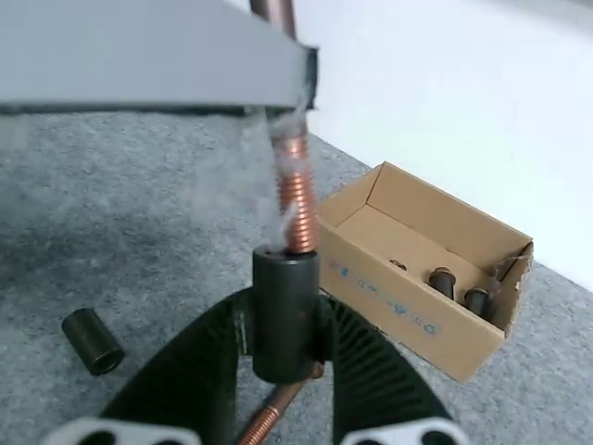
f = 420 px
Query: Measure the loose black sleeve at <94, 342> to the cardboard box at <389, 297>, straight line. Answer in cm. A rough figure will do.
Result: 18 cm.
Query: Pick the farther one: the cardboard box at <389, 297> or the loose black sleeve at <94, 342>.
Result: The cardboard box.
